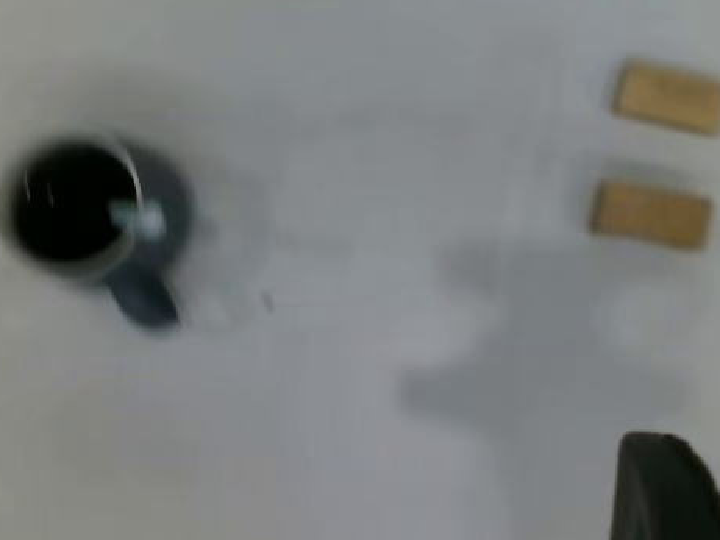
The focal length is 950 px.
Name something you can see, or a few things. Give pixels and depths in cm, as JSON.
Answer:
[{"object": "cup", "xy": [89, 209], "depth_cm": 53.3}]

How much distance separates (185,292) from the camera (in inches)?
22.55

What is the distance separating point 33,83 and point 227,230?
151 millimetres

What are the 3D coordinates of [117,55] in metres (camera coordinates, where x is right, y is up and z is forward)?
(-0.149, 0.132, 0.585)

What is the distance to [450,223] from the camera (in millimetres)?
566

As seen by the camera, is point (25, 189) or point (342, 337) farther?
point (342, 337)

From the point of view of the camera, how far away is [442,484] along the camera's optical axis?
0.558 m

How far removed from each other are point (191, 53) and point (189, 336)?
0.173 metres

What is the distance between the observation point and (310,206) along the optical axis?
1.877 feet

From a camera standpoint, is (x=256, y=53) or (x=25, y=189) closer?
(x=25, y=189)

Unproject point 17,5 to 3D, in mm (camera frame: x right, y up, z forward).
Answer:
(-211, 164, 590)

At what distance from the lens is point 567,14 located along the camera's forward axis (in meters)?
0.570

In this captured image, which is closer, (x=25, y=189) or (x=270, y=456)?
(x=25, y=189)

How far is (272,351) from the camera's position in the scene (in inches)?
22.35

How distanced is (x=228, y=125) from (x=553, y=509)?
0.298 m

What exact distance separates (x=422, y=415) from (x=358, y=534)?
7.8cm

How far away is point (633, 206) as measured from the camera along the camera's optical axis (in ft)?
1.757

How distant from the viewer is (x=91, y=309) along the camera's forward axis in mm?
576
